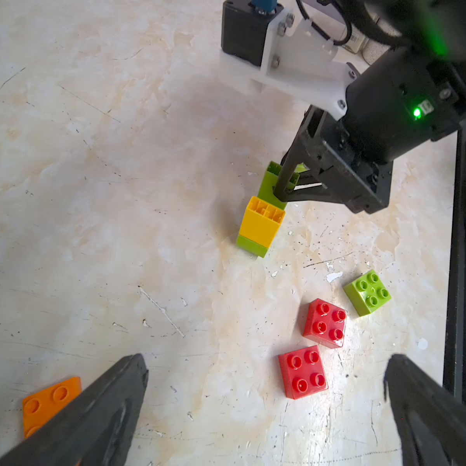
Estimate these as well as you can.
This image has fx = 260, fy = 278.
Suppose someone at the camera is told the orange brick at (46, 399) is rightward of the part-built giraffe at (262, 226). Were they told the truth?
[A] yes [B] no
[B]
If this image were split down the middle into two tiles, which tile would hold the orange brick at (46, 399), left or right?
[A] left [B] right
[A]
